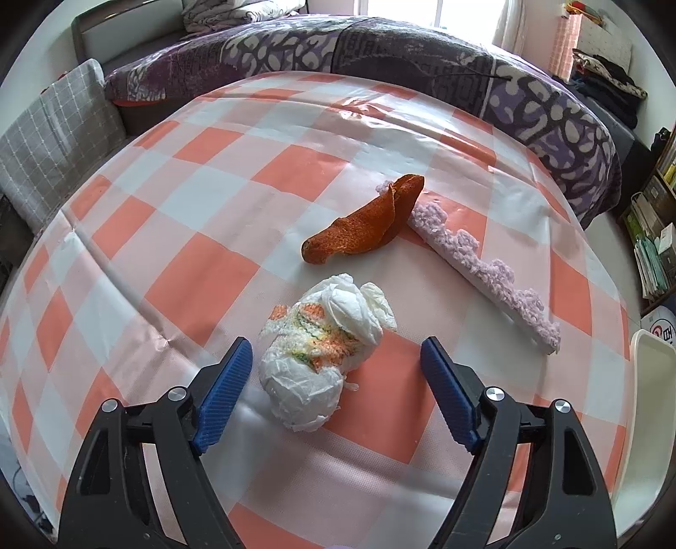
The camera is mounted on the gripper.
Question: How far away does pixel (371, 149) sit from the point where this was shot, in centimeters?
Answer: Roughly 19.7 cm.

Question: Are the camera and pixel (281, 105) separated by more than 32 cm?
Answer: no

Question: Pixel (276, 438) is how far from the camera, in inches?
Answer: Maybe 3.7 in.

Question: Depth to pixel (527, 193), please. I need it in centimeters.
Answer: 17.3 cm, roughly.

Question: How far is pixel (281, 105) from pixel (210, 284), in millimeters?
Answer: Best guess: 209 mm.

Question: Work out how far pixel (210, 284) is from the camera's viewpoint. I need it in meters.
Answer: Roughly 0.133 m from the viewpoint.

